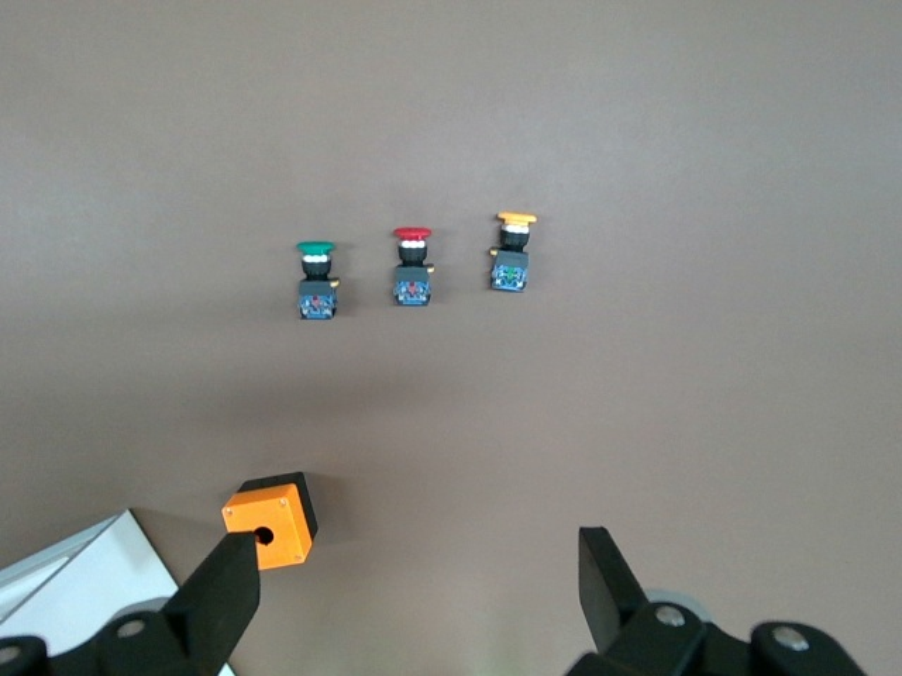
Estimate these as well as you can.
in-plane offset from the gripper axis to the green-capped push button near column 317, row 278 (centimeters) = left 12.5 and up 7.7
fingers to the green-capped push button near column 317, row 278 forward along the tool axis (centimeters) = 40.6
